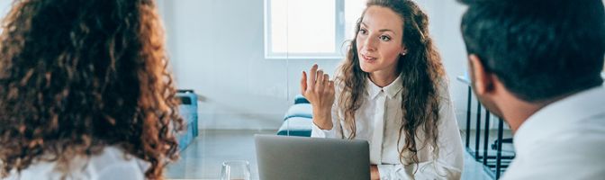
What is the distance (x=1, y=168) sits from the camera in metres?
1.08

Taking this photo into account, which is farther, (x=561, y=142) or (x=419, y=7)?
(x=419, y=7)

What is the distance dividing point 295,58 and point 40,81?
267 cm

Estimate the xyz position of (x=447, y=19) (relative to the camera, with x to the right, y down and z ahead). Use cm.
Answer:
(83, -40, 352)

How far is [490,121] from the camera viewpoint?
4086mm

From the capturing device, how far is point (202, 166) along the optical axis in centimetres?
384

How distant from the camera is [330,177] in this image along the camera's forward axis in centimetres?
158

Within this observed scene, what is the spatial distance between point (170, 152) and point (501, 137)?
3019 mm

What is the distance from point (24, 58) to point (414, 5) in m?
1.40

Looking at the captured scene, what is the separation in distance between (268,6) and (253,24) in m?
0.14

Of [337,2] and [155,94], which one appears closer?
[155,94]

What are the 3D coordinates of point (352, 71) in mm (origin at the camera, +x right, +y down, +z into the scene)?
(171, -63, 2125)

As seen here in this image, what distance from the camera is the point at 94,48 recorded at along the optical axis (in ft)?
3.06

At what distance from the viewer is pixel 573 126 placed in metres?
0.78

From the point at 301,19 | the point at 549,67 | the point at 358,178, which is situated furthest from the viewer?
the point at 301,19

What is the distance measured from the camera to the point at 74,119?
0.94m

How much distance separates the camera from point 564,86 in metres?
0.89

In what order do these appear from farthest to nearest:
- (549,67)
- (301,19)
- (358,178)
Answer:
1. (301,19)
2. (358,178)
3. (549,67)

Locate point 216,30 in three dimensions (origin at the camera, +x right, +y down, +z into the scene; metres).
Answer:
(-0.50, -0.35, 3.60)

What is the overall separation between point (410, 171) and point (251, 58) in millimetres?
1889

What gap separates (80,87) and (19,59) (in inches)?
4.3

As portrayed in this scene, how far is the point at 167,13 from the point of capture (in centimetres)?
360

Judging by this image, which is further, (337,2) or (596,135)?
(337,2)
